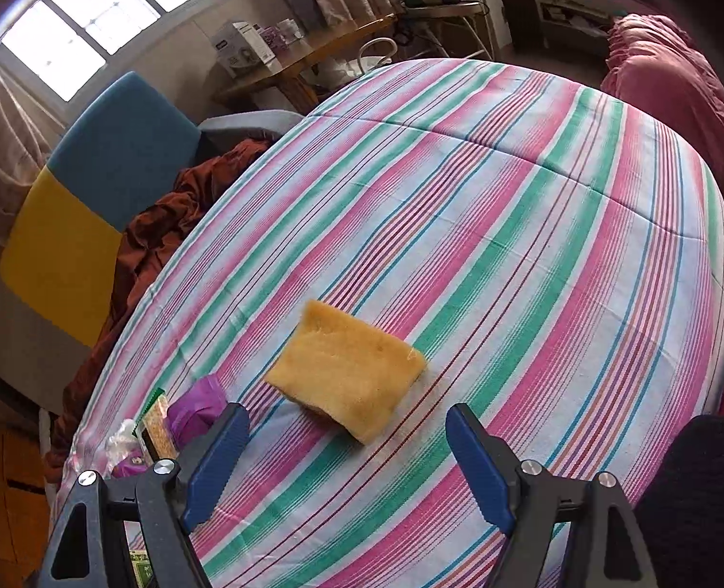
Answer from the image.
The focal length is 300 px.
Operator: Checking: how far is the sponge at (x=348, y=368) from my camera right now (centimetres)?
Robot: I'd estimate 14.4 cm.
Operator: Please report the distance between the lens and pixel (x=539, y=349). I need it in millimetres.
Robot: Estimated at 139 mm.
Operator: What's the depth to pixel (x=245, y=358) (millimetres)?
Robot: It's roughly 212 mm from the lens.
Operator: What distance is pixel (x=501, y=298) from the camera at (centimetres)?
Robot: Roughly 16.2 cm.
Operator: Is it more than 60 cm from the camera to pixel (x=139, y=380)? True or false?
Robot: False
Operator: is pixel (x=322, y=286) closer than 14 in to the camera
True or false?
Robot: True
